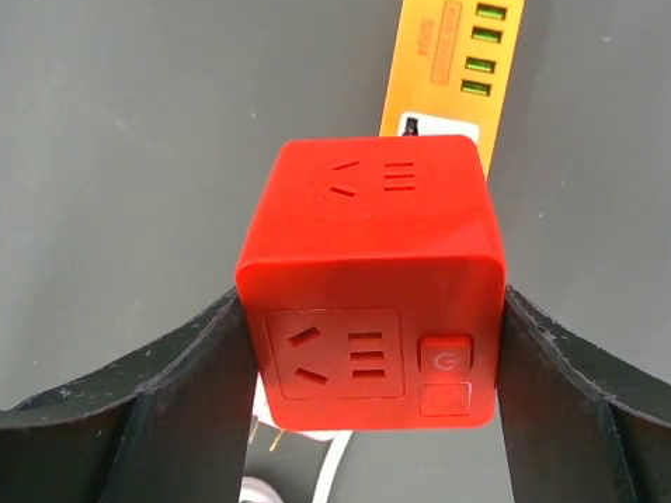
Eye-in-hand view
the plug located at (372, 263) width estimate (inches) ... 2.2
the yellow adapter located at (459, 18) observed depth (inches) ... 8.7
